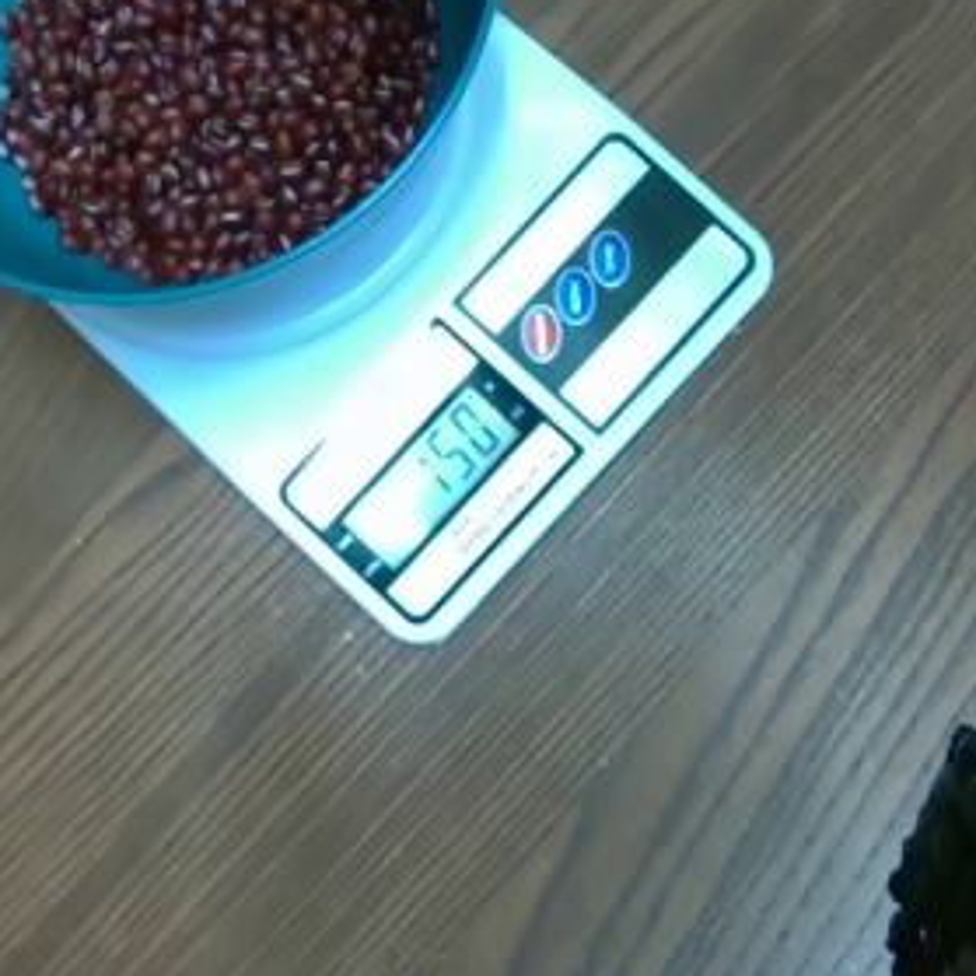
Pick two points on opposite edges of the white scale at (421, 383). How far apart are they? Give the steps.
Physical span ≈ 15.2 cm
Edge pixels: (239, 484), (612, 104)
Apparent span = √((612 − 239)² + (484 − 104)²) = 532 px
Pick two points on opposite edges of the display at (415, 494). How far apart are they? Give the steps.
Physical span ≈ 5.2 cm
Edge pixels: (369, 543), (496, 408)
Apparent span = √((496 − 369)² + (543 − 408)²) = 185 px
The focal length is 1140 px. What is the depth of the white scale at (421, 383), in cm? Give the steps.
Distance from the camera = focal length × physical span ÷ apparent span = 1140 × 15.2 ÷ 532 = 32.6 cm
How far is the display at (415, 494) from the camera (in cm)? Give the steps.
Distance from the camera = focal length × physical span ÷ apparent span = 1140 × 5.2 ÷ 185 = 32.0 cm
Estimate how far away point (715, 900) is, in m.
0.310
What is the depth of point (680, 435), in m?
0.329
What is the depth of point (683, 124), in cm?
34.3
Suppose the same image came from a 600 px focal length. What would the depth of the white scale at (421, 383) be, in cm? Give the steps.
Distance from the camera = focal length × physical span ÷ apparent span = 600 × 15.2 ÷ 532 = 17.1 cm
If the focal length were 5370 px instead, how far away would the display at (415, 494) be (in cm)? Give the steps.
Distance from the camera = focal length × physical span ÷ apparent span = 5370 × 5.2 ÷ 185 = 150.9 cm
